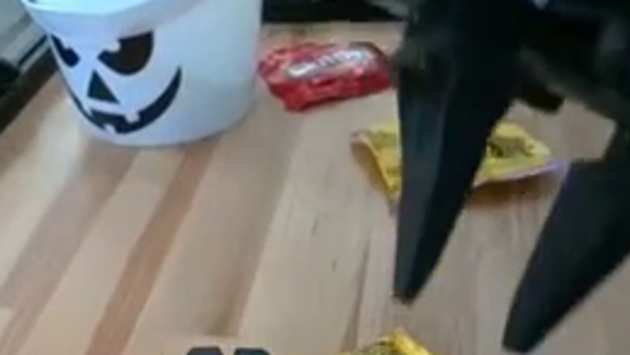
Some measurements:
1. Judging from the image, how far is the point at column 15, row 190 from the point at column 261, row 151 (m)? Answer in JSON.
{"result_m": 0.136}
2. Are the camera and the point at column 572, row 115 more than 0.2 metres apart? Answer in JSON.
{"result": true}
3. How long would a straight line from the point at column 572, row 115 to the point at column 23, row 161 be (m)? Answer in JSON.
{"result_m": 0.302}
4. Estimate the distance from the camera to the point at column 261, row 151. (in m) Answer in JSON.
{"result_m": 0.436}
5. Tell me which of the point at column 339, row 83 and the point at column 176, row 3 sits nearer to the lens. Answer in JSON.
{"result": "point at column 176, row 3"}
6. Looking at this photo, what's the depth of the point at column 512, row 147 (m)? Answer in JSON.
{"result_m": 0.415}
